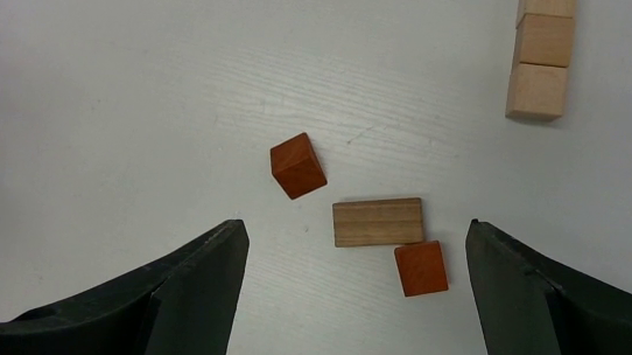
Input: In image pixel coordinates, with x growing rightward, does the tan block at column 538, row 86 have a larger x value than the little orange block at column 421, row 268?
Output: yes
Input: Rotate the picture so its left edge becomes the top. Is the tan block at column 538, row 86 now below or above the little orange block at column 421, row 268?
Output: below
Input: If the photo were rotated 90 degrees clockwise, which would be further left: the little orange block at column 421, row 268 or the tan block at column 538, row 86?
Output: the little orange block
